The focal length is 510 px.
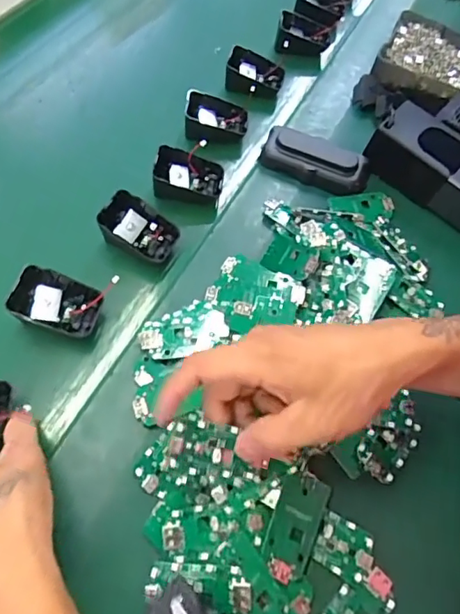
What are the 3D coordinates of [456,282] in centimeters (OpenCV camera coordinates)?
(20.7, -2.7, 48.1)

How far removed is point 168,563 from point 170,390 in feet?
0.39

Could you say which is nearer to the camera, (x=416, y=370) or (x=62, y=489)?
(x=416, y=370)

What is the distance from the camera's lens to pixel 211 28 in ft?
3.20

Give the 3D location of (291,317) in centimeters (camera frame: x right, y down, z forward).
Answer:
(4.8, 0.4, 41.1)

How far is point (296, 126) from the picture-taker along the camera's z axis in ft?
1.75

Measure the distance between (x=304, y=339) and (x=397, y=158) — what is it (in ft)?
0.87

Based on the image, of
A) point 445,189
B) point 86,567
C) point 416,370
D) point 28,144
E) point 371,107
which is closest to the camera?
point 416,370

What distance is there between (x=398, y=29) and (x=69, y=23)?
48.4 cm

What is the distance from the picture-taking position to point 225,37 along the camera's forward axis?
3.350 feet

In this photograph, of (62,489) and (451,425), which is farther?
(451,425)

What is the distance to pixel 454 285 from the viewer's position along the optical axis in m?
0.48

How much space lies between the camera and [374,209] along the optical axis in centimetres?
49.7

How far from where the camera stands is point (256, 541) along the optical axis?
0.37m

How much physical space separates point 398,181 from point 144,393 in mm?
320

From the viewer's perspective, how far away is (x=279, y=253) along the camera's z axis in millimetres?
447

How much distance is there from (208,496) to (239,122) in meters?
0.36

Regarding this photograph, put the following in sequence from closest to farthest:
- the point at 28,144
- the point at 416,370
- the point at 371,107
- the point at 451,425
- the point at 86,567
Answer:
1. the point at 416,370
2. the point at 86,567
3. the point at 451,425
4. the point at 371,107
5. the point at 28,144

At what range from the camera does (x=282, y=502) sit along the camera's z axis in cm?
37.8

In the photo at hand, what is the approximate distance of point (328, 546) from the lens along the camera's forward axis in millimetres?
381

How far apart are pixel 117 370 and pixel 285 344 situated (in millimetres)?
158

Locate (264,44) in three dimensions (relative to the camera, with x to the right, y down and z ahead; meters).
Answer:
(0.080, -0.587, 1.054)

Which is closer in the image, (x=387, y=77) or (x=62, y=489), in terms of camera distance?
(x=62, y=489)
